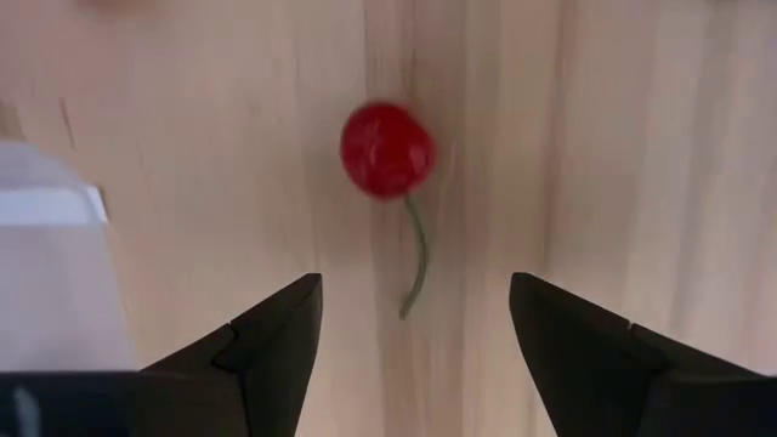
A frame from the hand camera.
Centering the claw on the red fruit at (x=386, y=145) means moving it 1.1 cm to the left and 3.9 cm up.
